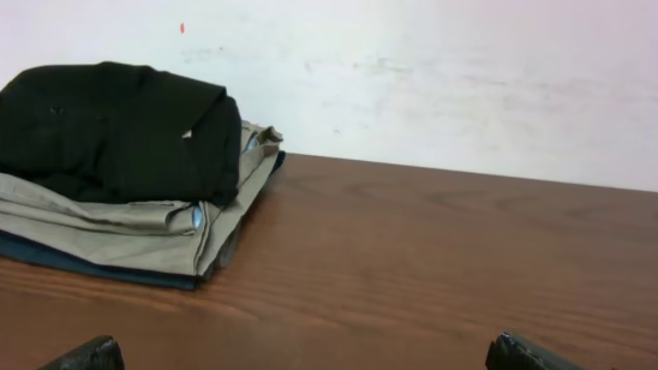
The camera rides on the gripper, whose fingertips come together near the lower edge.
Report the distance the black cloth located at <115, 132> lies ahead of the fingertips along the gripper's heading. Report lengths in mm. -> 279mm
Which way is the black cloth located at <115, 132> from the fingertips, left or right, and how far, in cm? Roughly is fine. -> 17cm to the left
